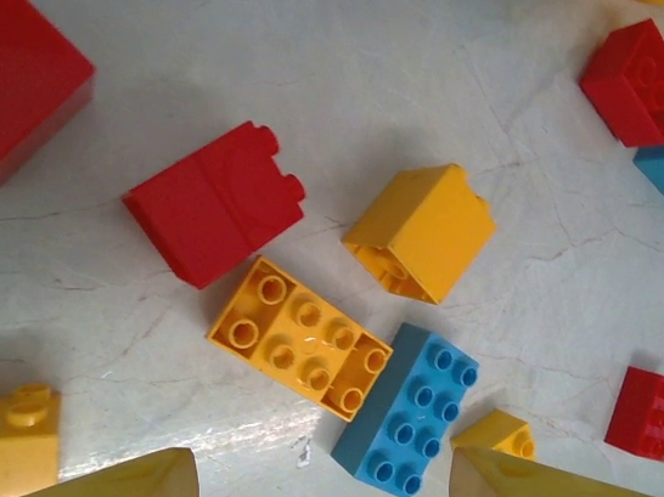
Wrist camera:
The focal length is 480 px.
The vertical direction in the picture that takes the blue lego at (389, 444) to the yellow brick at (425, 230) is up.
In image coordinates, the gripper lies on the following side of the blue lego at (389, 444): left.
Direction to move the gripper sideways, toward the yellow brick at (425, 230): right.
